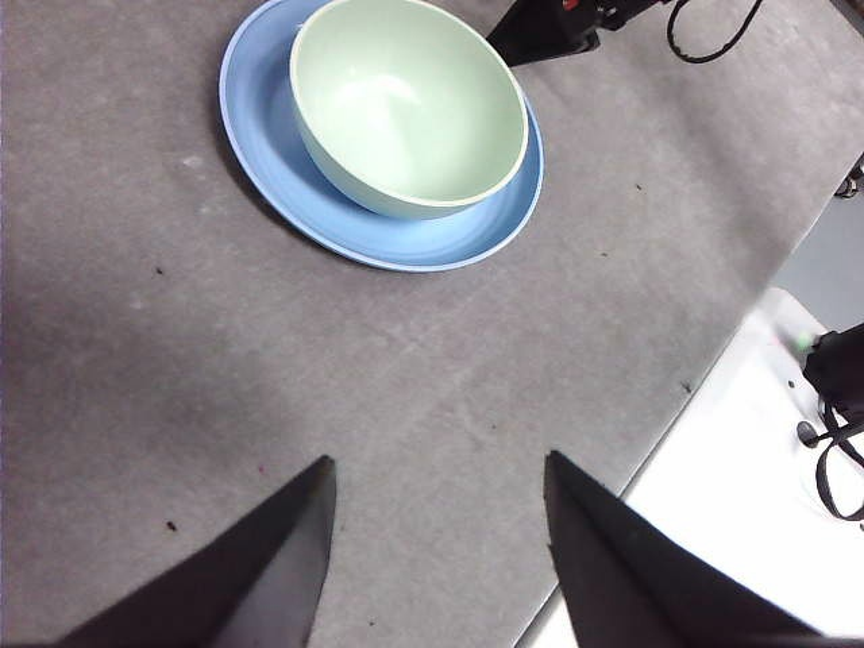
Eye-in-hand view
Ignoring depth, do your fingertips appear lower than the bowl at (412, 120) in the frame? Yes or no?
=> Yes
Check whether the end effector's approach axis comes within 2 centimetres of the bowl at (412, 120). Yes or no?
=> No
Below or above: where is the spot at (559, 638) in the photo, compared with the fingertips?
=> Below
